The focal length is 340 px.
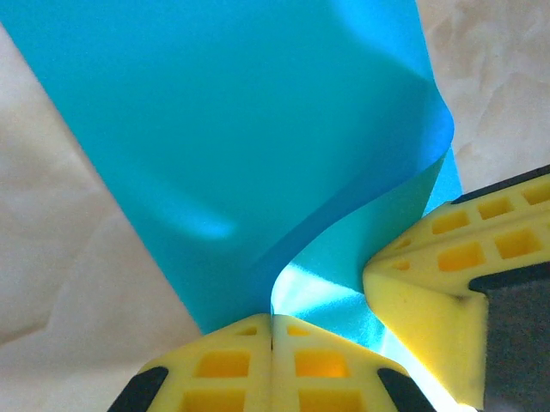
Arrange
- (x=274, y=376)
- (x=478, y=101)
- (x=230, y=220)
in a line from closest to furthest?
(x=274, y=376)
(x=230, y=220)
(x=478, y=101)

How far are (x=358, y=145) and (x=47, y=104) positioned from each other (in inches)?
3.00

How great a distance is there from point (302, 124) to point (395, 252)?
46 mm

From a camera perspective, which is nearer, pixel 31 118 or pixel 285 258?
pixel 31 118

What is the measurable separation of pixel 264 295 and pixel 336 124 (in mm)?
51

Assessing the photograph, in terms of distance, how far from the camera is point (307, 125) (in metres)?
0.09

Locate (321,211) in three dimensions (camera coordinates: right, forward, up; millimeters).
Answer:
(15, 96, -1)

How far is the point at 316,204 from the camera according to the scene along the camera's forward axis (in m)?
0.10

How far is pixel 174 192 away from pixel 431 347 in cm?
7.3

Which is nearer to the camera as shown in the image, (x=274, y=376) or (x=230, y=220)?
(x=274, y=376)

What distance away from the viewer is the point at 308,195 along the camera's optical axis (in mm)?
93

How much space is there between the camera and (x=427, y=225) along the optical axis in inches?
4.07

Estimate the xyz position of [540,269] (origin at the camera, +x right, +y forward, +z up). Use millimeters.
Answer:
(52, 64, -12)

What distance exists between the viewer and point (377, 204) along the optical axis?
4.04 inches

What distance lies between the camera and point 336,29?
0.09 meters

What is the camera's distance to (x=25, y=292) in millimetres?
70

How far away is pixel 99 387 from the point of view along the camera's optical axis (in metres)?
0.08

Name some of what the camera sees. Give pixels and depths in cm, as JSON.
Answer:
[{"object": "paper", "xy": [241, 129], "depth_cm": 8.2}]
